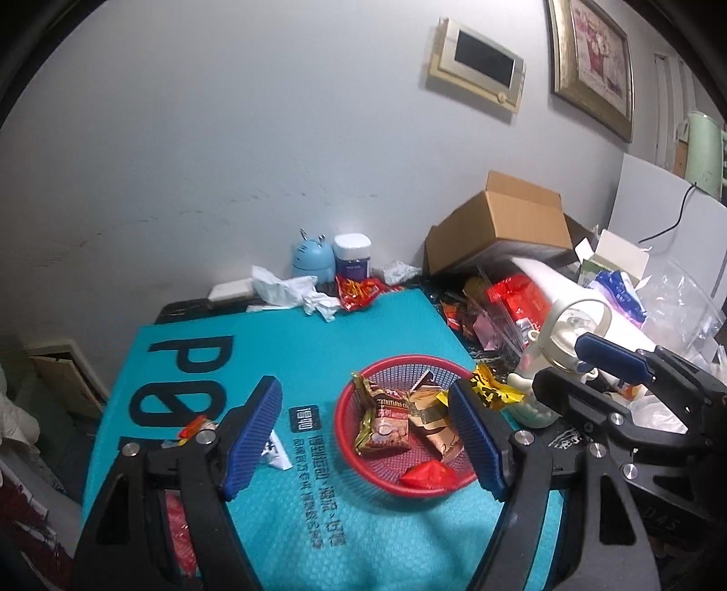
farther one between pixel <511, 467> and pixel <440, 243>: Pixel <440, 243>.
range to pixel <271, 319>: 0.477 m.
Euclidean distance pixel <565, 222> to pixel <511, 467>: 0.584 m.
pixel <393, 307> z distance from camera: 0.511 m.
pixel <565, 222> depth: 0.446 m.
